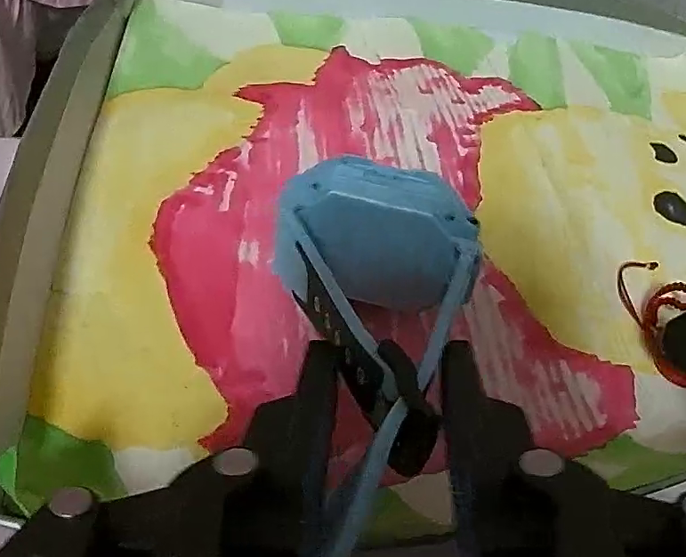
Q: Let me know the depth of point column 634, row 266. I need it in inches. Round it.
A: The camera is 7 in from point column 634, row 266.
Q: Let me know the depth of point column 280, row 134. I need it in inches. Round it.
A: The camera is 8 in from point column 280, row 134.
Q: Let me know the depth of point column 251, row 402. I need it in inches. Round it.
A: The camera is 6 in from point column 251, row 402.
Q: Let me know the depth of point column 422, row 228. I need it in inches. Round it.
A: The camera is 5 in from point column 422, row 228.
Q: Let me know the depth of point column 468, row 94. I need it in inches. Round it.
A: The camera is 9 in from point column 468, row 94.
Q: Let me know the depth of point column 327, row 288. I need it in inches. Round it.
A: The camera is 5 in from point column 327, row 288.
